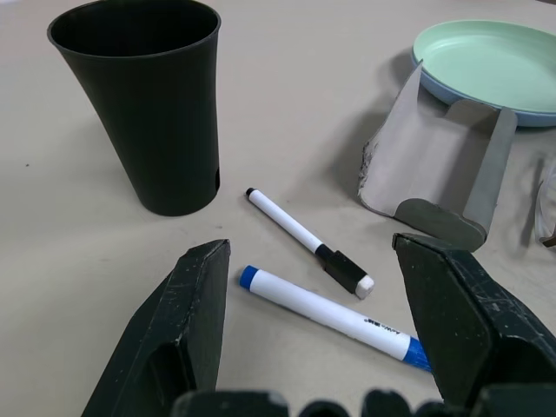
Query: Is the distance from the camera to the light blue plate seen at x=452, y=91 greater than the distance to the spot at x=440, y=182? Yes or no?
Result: yes
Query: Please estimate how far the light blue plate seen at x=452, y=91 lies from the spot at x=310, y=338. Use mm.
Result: 246 mm
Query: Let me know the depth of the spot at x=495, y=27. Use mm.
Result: 388 mm
